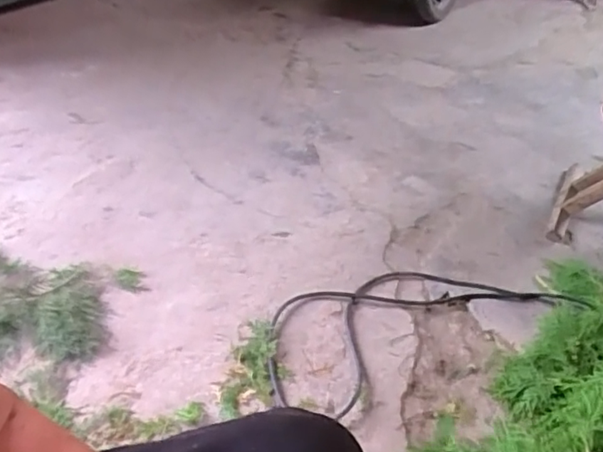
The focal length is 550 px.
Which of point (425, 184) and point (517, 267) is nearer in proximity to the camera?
point (517, 267)

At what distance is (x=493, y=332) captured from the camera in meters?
1.009

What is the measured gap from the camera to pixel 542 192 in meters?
1.307

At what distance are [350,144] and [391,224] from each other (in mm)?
302

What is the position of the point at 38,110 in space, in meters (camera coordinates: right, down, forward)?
(-0.629, -0.277, 1.343)

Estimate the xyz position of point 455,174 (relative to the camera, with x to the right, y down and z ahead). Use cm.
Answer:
(40.7, -13.5, 142.2)

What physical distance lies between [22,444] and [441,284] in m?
0.910

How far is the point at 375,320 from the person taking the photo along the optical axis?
994 millimetres

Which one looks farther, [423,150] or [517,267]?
[423,150]

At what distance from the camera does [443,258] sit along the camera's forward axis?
1.124 meters

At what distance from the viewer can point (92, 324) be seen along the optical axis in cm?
92.2

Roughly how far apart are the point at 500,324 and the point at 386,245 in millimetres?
263

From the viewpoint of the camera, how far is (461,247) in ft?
3.742

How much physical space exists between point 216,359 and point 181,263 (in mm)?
226

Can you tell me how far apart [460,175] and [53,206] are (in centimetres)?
96.5

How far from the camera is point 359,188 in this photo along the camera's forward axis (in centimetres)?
130.1

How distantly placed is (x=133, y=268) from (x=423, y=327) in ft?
1.783

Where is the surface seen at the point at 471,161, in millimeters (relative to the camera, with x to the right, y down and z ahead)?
(455, -173, 1440)

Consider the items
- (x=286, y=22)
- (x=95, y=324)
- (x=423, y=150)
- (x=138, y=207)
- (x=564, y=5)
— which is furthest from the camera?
(x=564, y=5)

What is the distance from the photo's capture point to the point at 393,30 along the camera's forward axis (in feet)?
6.361

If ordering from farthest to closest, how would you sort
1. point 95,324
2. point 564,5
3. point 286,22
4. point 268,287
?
point 564,5 → point 286,22 → point 268,287 → point 95,324

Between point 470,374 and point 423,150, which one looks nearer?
point 470,374

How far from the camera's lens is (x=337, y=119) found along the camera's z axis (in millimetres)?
1449
